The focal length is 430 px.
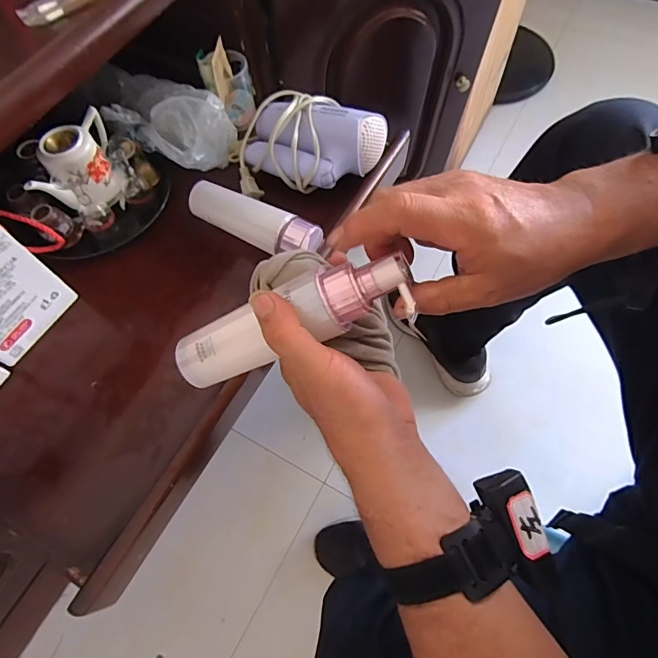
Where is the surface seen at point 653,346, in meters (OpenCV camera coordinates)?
(0.389, 0.021, 0.518)

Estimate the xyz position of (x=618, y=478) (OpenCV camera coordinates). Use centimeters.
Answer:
(52.6, 27.2, 78.7)

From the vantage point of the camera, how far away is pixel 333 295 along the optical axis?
0.894 ft

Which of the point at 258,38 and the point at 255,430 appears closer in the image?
the point at 258,38

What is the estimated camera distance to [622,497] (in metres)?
0.492

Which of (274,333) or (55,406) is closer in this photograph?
(274,333)

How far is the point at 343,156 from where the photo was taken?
0.499 meters

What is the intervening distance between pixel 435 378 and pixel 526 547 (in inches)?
25.34

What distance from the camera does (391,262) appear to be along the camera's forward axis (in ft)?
0.887

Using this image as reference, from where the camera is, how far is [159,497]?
38.3cm

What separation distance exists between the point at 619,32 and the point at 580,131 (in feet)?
4.315

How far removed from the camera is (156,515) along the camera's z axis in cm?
38.8

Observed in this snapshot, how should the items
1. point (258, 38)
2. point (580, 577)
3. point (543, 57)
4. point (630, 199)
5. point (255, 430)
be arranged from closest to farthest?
point (630, 199), point (580, 577), point (258, 38), point (255, 430), point (543, 57)

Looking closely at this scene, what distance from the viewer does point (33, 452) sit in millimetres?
432

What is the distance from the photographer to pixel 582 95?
3.975ft

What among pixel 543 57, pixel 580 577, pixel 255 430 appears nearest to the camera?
pixel 580 577

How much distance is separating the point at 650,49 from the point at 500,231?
165.7 cm

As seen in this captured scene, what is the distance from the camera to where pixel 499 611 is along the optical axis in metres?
0.240

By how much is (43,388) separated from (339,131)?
429 millimetres

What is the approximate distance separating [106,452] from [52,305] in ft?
0.577

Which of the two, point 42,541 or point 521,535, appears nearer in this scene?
point 521,535

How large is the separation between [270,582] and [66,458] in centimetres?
50.7

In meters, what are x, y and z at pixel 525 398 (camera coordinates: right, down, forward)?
(0.383, 0.135, 0.844)
